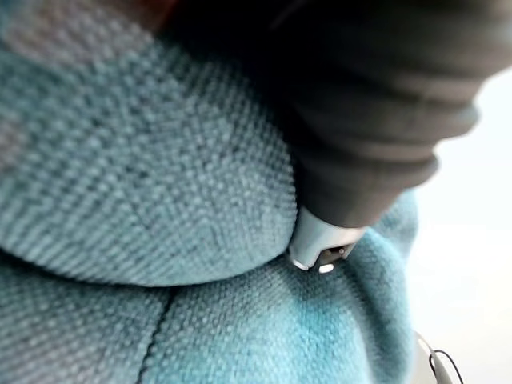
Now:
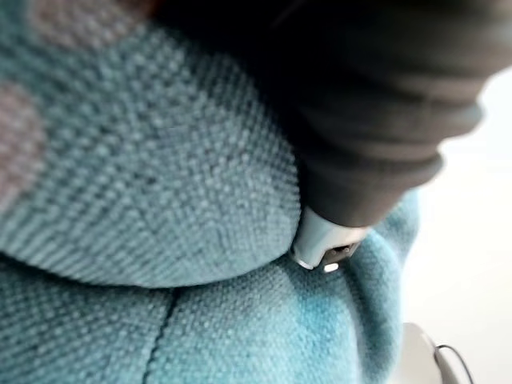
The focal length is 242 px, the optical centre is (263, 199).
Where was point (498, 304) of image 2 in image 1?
[488, 313]
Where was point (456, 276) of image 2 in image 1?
[449, 284]
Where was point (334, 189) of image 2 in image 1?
on the gripper
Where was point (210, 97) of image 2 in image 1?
moved
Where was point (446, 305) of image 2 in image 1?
[441, 311]
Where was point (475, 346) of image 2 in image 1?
[469, 352]
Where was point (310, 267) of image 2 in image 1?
on the gripper
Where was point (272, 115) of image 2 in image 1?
on the gripper
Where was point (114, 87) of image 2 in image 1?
moved
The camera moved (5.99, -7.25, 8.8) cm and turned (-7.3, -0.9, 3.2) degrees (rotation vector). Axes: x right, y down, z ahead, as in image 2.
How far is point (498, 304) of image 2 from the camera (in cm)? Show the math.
In image 1: (488, 313)
Lens distortion: small
Without the rotation = (488, 313) rotated by (7.3, 0.9, -3.2) degrees = (489, 266)
Shift in y = 266 - 304 = -38 px
Pixels from centre = 266 - 199 = 67 px
Depth = (focal length × move down - pixels from centre × move ahead) / shift = (242 × (-7.25) - 67 × 8.8) / (-38) = (-1754.5 - 589.6) / (-38) = -2344.1 / (-38) = 61.7 cm
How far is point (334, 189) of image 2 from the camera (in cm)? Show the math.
In image 1: it moves with the camera, so can't triangulate
Depth ≈ 6.6 cm
